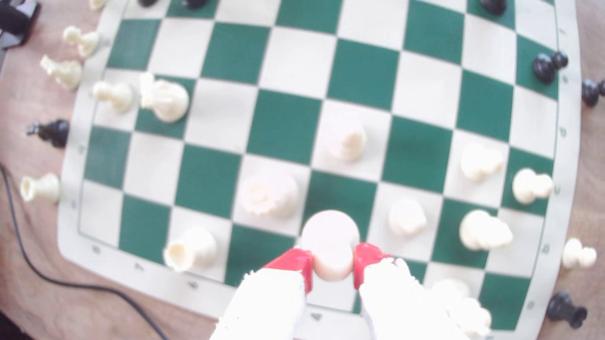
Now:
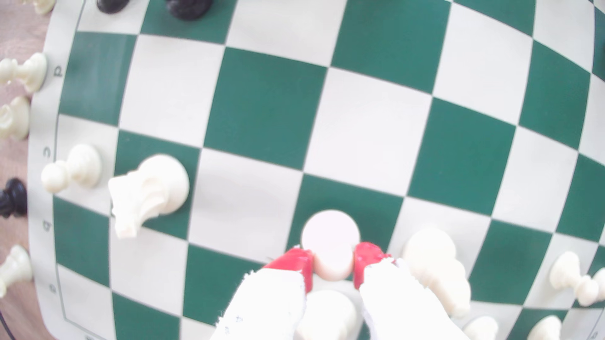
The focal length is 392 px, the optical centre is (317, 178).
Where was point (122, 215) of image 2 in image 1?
[146, 93]
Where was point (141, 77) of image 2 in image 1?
[164, 42]
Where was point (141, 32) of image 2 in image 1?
[165, 16]
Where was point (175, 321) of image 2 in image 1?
[167, 211]
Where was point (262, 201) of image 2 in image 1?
[233, 107]
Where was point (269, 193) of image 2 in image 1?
[237, 101]
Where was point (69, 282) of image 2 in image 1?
[90, 194]
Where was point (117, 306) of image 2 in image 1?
[125, 207]
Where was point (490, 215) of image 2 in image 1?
[391, 110]
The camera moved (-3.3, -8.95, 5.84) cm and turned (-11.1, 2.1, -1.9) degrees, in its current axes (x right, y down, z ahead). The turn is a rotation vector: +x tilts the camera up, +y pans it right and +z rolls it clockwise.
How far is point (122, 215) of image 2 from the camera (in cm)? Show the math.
Same point in image 1: (146, 93)
Lens distortion: too large to triangulate
Estimated depth ≈ 10.1 cm
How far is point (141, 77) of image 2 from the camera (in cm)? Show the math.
Same point in image 1: (164, 42)
Lens distortion: too large to triangulate
Estimated depth ≈ 13.0 cm
